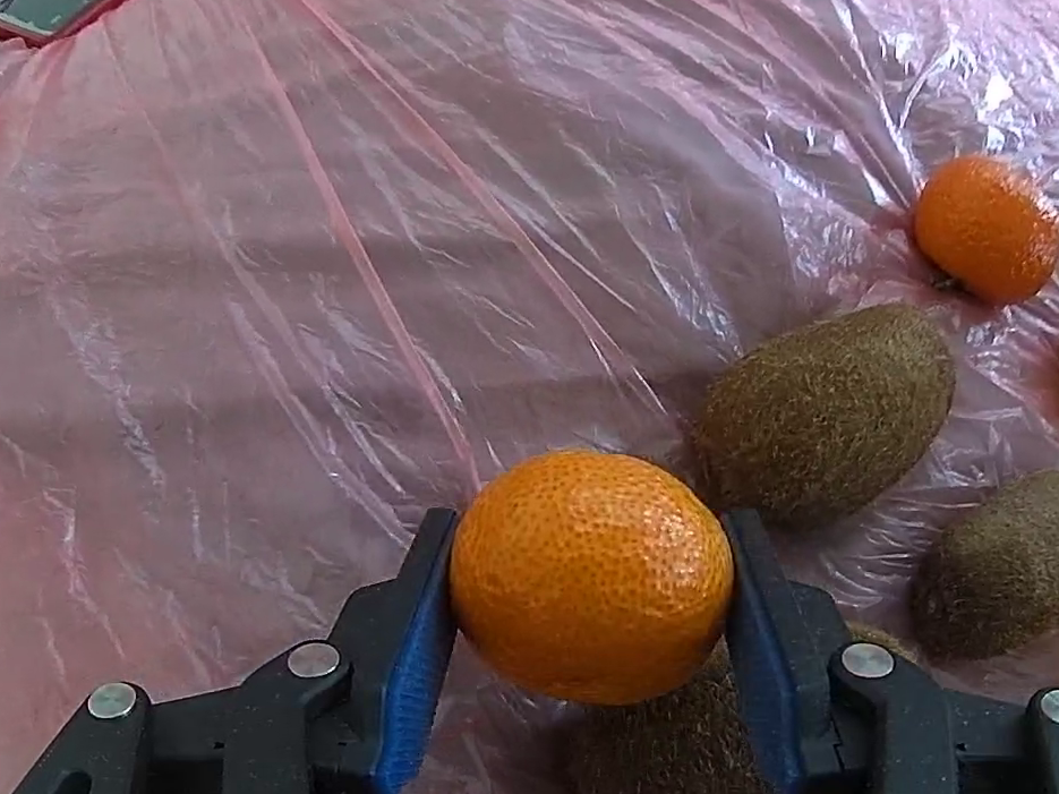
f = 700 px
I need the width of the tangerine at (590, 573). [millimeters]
41
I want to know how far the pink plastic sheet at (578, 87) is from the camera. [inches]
7.2
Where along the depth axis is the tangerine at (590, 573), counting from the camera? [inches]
3.6
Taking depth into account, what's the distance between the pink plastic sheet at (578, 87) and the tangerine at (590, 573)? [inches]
5.4
